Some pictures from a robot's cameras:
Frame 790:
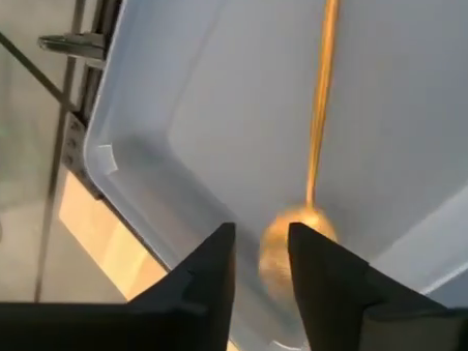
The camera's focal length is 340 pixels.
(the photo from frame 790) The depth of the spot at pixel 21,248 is 277.1 cm.
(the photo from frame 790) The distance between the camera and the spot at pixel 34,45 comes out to 184.9 cm.
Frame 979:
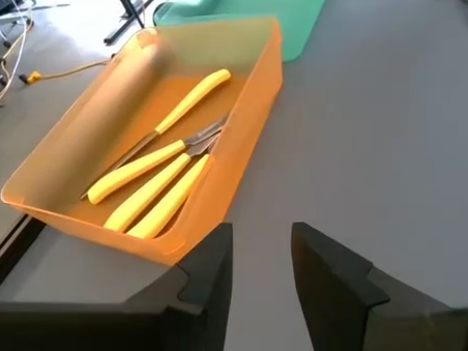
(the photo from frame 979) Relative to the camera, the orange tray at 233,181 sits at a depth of 28.8 cm.
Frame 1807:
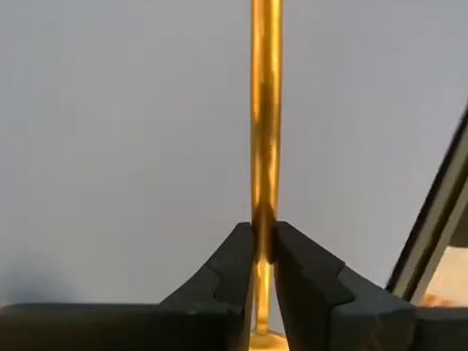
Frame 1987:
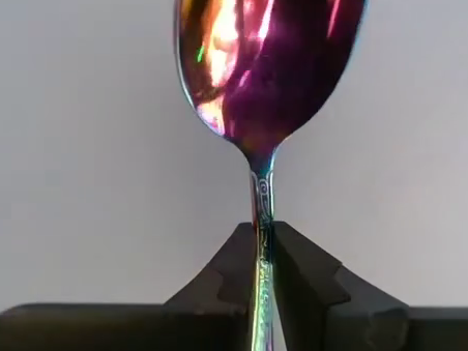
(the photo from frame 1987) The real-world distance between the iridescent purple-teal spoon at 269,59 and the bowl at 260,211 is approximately 4.7 cm.
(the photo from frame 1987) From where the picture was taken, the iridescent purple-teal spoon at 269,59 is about 7.6 cm away.
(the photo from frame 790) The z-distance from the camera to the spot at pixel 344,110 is 19.0 cm.
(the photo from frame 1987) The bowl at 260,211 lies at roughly 10.4 cm from the camera.
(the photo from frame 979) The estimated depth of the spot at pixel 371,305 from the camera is 5.9 cm.
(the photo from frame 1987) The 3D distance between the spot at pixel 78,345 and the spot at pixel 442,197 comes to 16.2 cm.
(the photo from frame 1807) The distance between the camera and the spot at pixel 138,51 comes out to 15.8 cm.
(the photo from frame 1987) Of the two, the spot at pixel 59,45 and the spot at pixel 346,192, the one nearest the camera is the spot at pixel 59,45.
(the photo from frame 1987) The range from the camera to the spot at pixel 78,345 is 3.6 cm.
